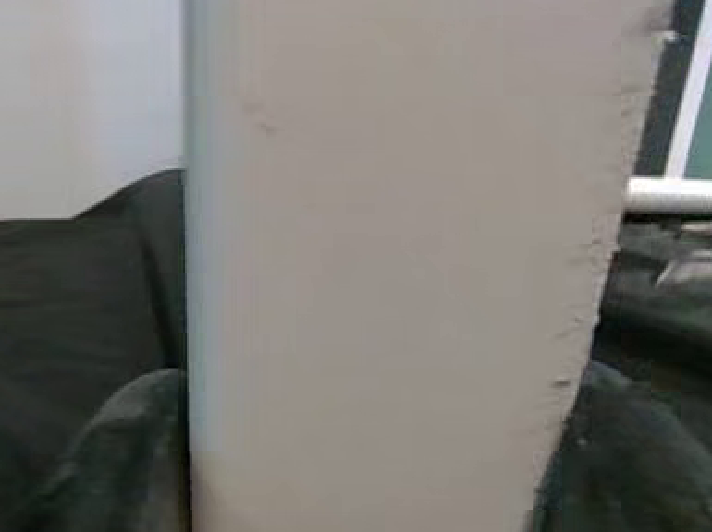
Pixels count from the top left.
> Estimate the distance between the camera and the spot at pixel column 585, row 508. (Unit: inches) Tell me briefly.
2.9 in or so.
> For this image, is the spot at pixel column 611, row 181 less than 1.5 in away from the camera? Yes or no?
no
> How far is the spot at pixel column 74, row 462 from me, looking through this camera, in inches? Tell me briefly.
2.7 in or so.
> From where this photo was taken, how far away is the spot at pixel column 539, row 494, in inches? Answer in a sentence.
The camera is 3.1 in from the spot at pixel column 539, row 494.
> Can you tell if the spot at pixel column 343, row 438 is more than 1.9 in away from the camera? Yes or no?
yes
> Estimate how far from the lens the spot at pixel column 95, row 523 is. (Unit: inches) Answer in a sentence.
The spot at pixel column 95, row 523 sits about 2.4 in away.
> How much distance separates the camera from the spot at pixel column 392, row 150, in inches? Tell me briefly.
2.6 in or so.
